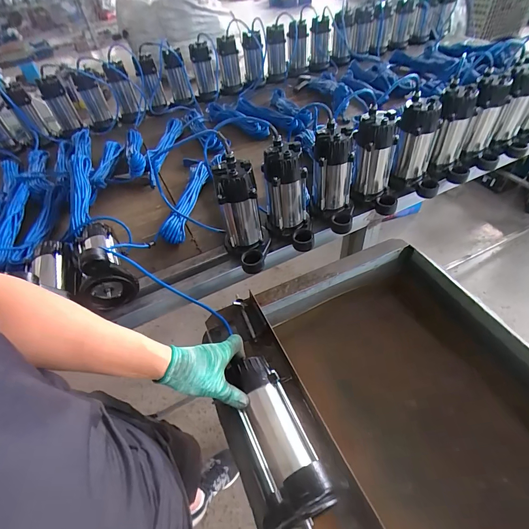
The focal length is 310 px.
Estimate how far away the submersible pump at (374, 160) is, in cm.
83.3
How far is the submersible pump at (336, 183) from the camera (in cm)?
80.3
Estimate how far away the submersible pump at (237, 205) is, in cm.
76.3
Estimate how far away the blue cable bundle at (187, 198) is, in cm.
97.8
